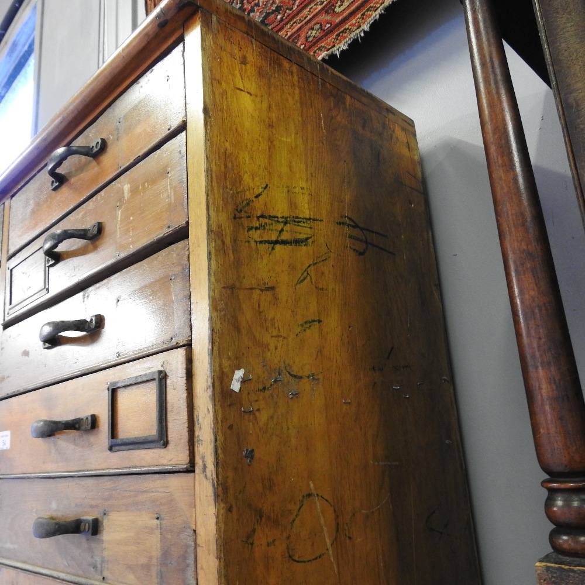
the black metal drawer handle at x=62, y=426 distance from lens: 133 centimeters.
